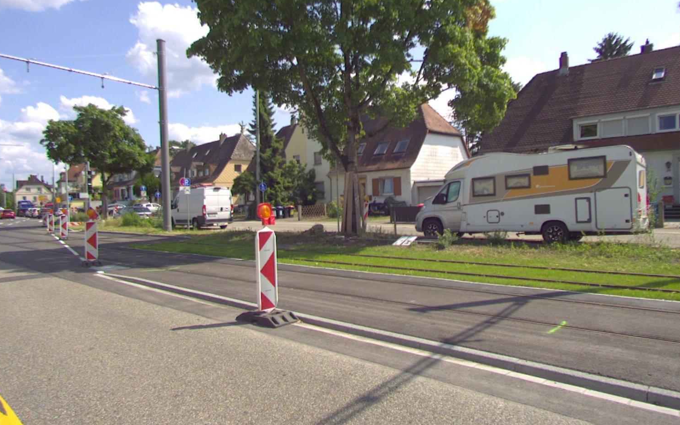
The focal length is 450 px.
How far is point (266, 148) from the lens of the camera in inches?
1433

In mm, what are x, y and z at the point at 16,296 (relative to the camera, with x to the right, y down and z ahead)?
(-5884, 1480, 8355)

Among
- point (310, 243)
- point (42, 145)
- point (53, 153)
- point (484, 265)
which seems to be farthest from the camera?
point (53, 153)

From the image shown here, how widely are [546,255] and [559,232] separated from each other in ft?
7.05

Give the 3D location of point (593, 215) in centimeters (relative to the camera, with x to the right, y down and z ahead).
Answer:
(701, 8, 1251)

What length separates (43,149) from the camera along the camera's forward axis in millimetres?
38052

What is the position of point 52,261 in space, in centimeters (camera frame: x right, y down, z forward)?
(-904, 150, 1440)

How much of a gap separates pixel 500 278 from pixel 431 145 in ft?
88.5

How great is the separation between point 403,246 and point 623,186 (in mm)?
6224

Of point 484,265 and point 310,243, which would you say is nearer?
point 484,265

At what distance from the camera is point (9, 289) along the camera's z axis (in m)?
9.12

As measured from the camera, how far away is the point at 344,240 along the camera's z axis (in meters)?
16.2

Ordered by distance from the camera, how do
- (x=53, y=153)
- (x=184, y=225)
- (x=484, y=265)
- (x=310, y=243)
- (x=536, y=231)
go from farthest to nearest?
1. (x=53, y=153)
2. (x=184, y=225)
3. (x=310, y=243)
4. (x=536, y=231)
5. (x=484, y=265)

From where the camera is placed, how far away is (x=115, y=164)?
1547 inches

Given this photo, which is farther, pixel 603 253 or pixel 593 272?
pixel 603 253

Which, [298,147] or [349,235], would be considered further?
[298,147]

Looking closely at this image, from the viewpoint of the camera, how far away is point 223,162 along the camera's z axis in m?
55.9

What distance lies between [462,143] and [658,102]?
15.1 metres

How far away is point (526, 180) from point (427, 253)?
3852 mm

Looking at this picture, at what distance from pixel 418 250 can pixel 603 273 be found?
17.4 ft

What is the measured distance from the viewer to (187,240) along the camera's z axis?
67.6 feet

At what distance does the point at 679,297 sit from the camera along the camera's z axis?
21.6 feet

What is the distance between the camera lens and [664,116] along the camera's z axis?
23.3m
